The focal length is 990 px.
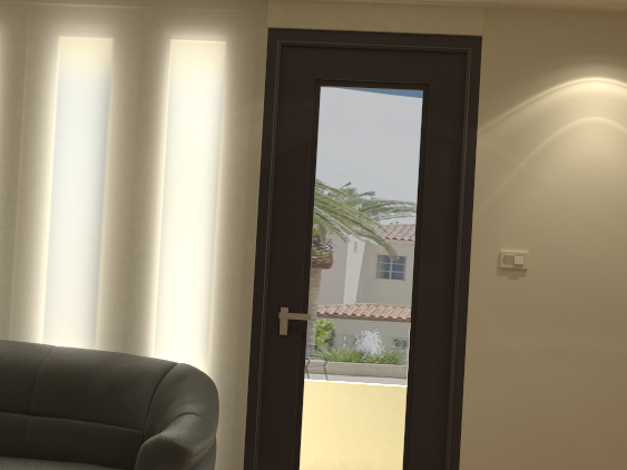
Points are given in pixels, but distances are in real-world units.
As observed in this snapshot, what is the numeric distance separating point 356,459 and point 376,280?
0.86m

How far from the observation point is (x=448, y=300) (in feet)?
15.2

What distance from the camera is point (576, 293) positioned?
4566 mm

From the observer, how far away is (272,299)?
468 centimetres

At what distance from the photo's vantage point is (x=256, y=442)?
181 inches

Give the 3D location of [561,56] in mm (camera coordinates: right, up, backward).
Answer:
(1160, 831, -4657)

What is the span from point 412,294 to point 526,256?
555mm

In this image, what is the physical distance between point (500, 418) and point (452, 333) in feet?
1.48

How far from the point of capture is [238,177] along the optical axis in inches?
185

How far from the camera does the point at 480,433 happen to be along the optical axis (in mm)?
4545

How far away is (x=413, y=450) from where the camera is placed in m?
4.58

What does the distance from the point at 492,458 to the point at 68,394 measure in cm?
195

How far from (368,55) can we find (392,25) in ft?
0.58

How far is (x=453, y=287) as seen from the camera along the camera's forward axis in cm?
463

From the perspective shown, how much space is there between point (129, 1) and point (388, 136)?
1.39 meters

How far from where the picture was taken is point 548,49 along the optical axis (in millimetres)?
4662

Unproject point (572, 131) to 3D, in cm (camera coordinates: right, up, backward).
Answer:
(121, 48, -463)

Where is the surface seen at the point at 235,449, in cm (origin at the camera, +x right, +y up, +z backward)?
(-37, -101, -460)
